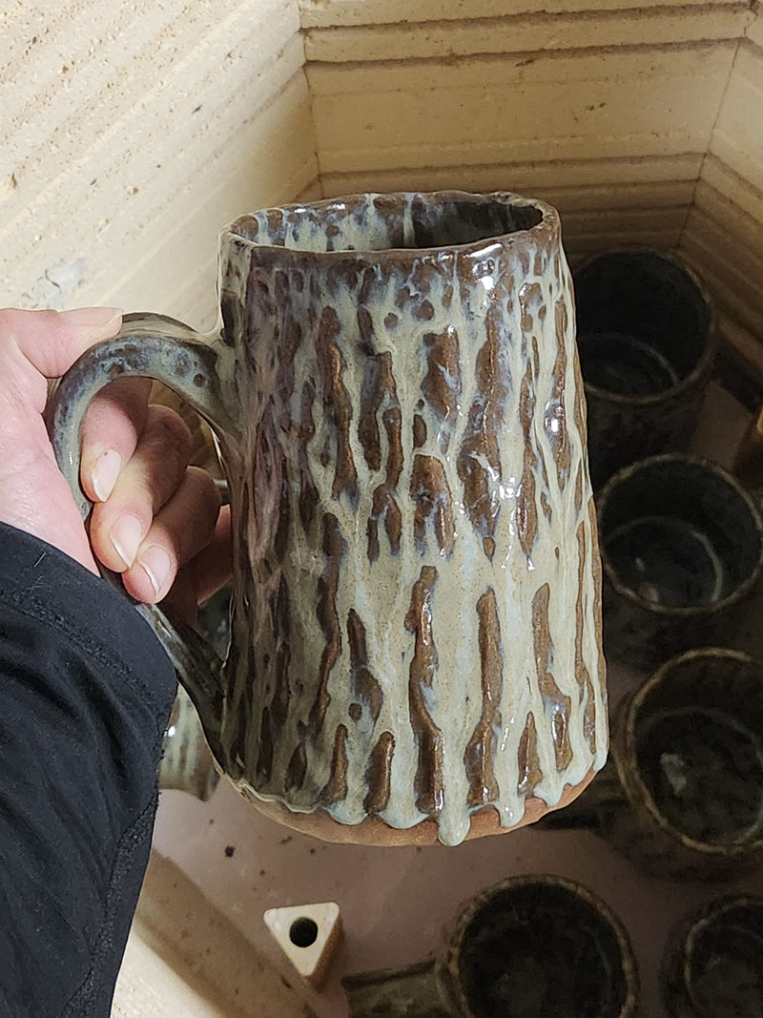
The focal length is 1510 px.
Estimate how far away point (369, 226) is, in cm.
40.1
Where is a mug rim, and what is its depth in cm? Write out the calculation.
Location: (387, 253)
Edge pixels: (219, 234), (559, 216)
Apparent span = √((559 - 219)² + (234 - 216)²) = 340 px
Actual span ≈ 8.2 cm
Depth = focal length · actual span / apparent span = 1510 · 8.2 / 340 = 36.4 cm
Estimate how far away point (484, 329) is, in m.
0.350
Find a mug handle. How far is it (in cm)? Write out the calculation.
Location: (216, 407)
Edge pixels: (131, 318), (232, 774)
Apparent span = √((232 - 131)² + (774 - 318)²) = 467 px
Actual span ≈ 11.7 cm
Depth = focal length · actual span / apparent span = 1510 · 11.7 / 467 = 37.8 cm
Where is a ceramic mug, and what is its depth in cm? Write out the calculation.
Location: (390, 512)
Edge pixels: (354, 197), (430, 838)
Apparent span = √((430 - 354)² + (838 - 197)²) = 645 px
Actual span ≈ 15.6 cm
Depth = focal length · actual span / apparent span = 1510 · 15.6 / 645 = 36.5 cm
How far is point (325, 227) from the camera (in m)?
0.396
